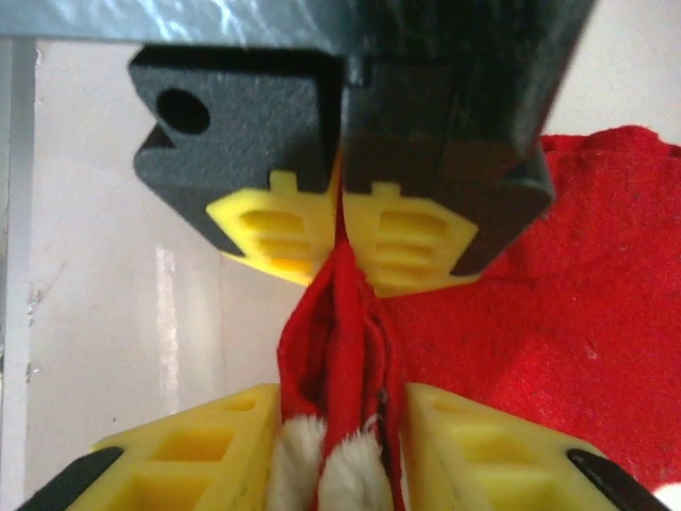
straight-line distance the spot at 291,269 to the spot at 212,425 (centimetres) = 3.4
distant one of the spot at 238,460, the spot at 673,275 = spot at 673,275
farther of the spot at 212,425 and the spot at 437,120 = spot at 212,425
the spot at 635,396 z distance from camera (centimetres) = 10.2
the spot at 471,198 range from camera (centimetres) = 5.4
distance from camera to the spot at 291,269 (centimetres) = 9.0
